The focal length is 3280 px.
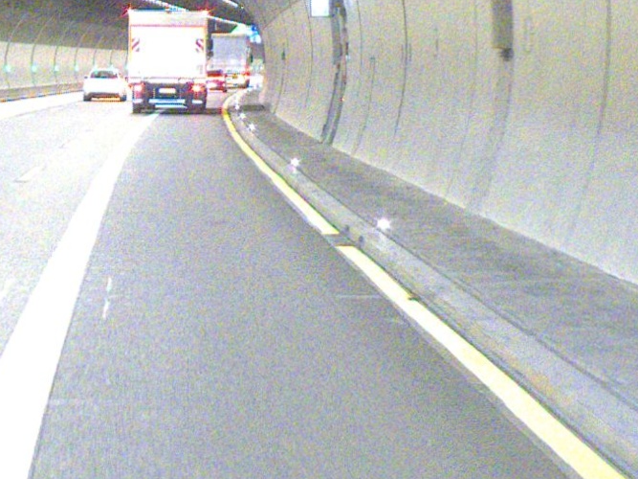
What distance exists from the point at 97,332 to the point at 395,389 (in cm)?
371

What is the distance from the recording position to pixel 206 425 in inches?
571

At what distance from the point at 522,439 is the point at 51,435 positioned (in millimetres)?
1998

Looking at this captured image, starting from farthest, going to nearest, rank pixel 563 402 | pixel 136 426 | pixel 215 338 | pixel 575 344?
pixel 215 338 → pixel 575 344 → pixel 563 402 → pixel 136 426

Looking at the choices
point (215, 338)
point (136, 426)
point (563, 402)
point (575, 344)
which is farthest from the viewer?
point (215, 338)

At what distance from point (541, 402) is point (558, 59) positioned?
14733 millimetres

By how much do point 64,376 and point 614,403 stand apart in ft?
10.9

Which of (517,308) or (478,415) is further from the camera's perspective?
(517,308)

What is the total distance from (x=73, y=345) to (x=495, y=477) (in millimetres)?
6254

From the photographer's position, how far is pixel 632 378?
15.4 m

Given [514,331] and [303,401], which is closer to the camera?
[303,401]

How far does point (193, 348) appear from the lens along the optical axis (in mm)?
18005

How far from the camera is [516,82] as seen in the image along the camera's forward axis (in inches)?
1306

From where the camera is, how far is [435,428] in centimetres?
1421

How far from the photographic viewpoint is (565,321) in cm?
1884

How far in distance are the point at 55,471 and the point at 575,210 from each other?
14.2 metres

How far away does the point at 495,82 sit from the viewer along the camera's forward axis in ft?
116

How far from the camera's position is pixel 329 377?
16393mm

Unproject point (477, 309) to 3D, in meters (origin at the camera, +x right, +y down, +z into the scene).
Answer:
(0.98, 0.43, 20.32)

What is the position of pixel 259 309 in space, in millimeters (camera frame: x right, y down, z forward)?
(-377, 442, 20777)

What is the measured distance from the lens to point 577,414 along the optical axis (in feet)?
48.6

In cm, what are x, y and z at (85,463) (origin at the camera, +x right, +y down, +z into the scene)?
(-92, 88, 1298)
